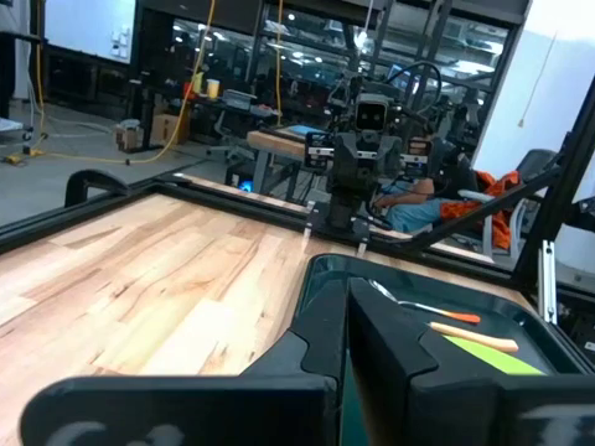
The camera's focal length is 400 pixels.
[request] For this image, determine the depth of point 372,249. Answer in cm. Return JSON.
[reply] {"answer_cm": 77.2}
[request] What distance separates point 374,300 from the camera in cm? Return JSON.
[reply] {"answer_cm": 8.9}
[request] what depth is point 505,151 at
Answer in cm. Return JSON.
[reply] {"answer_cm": 451.5}
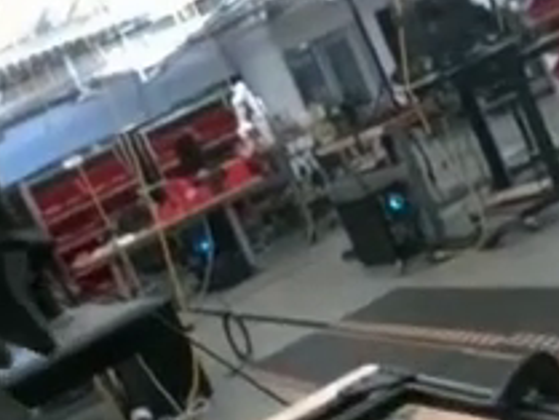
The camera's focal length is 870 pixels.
[request] For this image, determine the depth of point 180,180. Answer in cm. Return JSON.
[reply] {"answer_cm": 492.7}
[request] What distance separates point 102,188 from the camera in cm? Return JSON.
[reply] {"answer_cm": 479.7}
[request] what depth is point 9,234 at
Answer in cm. Return JSON.
[reply] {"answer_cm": 59.0}
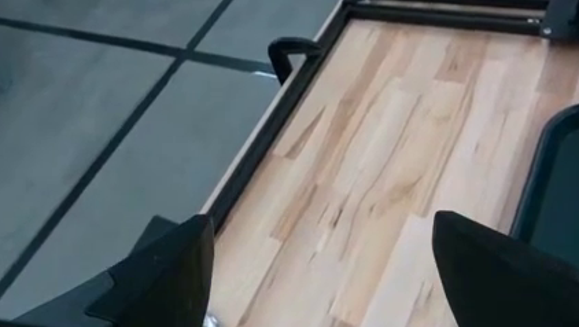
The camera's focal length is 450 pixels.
[request] For this image, determine the depth of point 162,253. Answer in cm. Return JSON.
[reply] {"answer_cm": 8.2}
[request] What distance separates point 456,171 from the camera in cm? Return JSON.
[reply] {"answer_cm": 55.8}
[request] what depth is point 78,151 at
Answer in cm. Return JSON.
[reply] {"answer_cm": 218.9}
